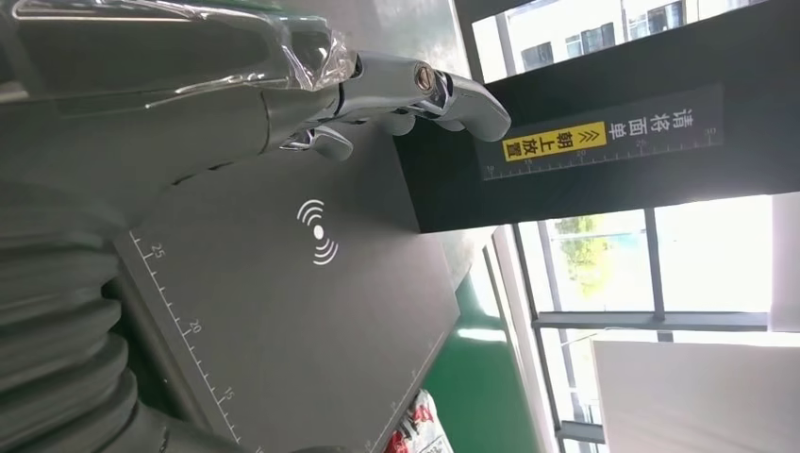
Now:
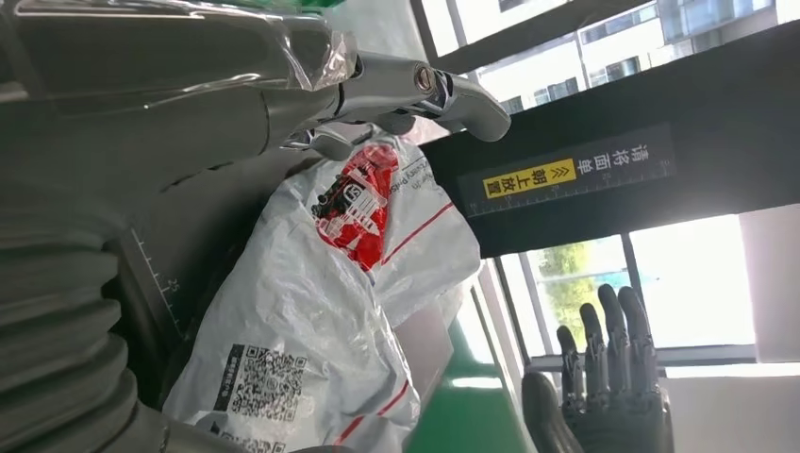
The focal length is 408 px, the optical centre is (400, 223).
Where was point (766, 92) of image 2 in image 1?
out of view
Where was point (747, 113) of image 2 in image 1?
out of view
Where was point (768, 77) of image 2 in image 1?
out of view
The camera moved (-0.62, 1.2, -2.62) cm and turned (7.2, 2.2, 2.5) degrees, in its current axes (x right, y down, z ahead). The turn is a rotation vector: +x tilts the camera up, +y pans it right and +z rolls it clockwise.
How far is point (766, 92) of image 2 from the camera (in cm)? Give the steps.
In image 1: out of view, so can't triangulate
Depth ≈ 33.0 cm
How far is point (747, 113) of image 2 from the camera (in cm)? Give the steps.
In image 1: out of view, so can't triangulate
Depth ≈ 33.8 cm
